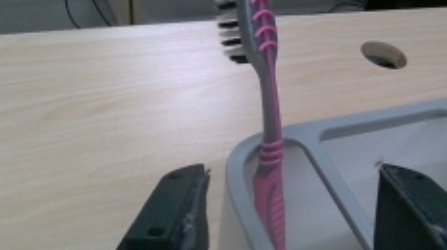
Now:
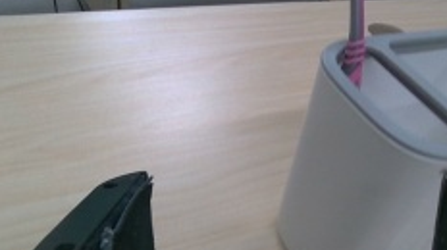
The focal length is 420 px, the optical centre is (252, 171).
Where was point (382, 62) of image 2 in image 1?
[309, 157]
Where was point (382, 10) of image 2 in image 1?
[382, 24]
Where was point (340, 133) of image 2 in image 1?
out of view
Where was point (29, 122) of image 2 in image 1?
out of view
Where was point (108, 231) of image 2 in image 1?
on the gripper
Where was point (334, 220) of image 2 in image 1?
out of view
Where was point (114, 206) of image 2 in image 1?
on the gripper
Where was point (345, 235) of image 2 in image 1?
out of view
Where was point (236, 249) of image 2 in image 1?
out of view
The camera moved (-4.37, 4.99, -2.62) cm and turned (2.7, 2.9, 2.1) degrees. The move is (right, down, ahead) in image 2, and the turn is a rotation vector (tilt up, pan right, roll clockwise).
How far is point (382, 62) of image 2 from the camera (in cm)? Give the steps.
Same point in image 1: (309, 157)
Lens distortion: small
Corrected for the turn = (309, 157) rotated by (-2.7, -2.9, -2.1) degrees = (287, 175)
Shift in y = 175 - 62 = 113 px
Pixels from centre = 175 - 171 = 4 px
Depth = (focal length * move down - pixels from centre * move ahead) / shift = (420 * 4.99 - 4 * (-2.62)) / 113 = (2095.8 - (-10.48)) / 113 = 2106.28 / 113 = 18.6 cm
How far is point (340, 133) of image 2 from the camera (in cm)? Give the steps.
Same point in image 1: out of view, so can't triangulate
Depth: about 16.2 cm
